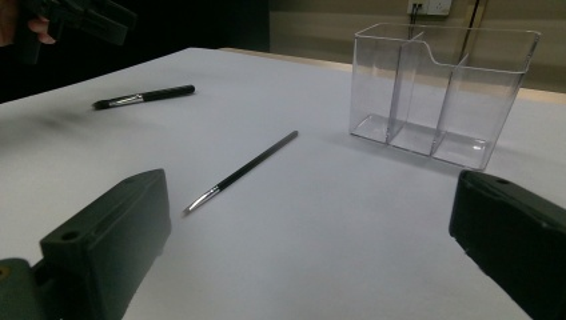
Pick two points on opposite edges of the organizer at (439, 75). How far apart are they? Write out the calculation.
Physical size ≈ 11.8 cm
Opposite edges: (438, 159), (448, 27)
Apparent size = √((448 − 438)² + (159 − 27)²) = 132 px
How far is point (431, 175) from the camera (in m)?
0.244
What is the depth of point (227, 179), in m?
0.256
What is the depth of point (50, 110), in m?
0.426
